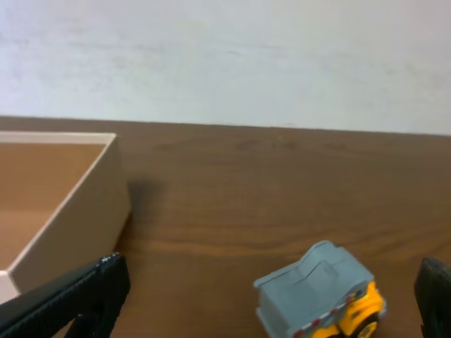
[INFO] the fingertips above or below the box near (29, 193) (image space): Below
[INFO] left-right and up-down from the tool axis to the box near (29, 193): Left: 27.6 centimetres, down: 10.0 centimetres
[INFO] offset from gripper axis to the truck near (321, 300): Right: 3.7 centimetres, down: 9.9 centimetres
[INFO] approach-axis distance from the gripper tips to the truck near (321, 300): 8.0 centimetres
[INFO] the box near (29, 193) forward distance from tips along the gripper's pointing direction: 23.0 centimetres
